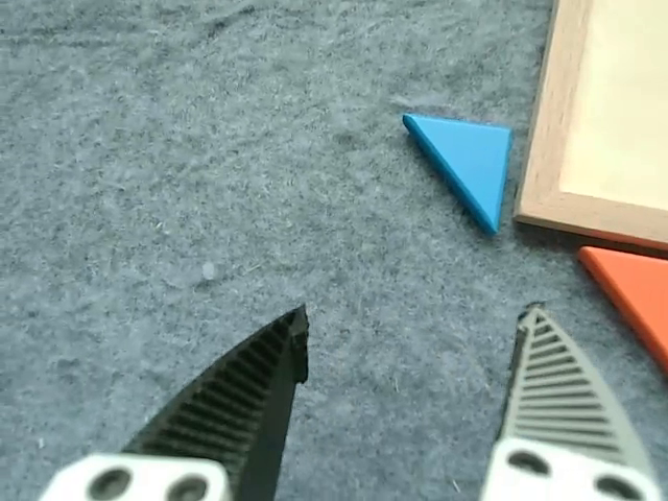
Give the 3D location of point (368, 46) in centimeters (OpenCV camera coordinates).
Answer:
(1.3, -7.2, 16.6)

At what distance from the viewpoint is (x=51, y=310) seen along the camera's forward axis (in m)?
0.17

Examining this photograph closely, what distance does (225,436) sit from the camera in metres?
0.09

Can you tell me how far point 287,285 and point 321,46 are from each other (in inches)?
3.39

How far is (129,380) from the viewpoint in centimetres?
15.9

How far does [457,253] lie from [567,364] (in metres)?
0.06

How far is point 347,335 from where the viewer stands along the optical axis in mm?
151

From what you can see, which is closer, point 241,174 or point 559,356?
point 559,356

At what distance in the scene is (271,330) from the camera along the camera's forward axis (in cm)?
11.7

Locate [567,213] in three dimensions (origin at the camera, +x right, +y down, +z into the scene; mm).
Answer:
(68, -11, 138)

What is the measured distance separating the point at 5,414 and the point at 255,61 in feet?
0.50

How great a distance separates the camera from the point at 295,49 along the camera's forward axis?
170 millimetres

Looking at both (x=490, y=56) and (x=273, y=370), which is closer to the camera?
(x=273, y=370)

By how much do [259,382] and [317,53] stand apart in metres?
0.12

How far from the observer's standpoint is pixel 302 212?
160 millimetres

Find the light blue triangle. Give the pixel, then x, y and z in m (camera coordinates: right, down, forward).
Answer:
(467,161), at (0.041, -0.028, 0.145)

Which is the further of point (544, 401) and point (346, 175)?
point (346, 175)

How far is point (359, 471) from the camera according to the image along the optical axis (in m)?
0.14
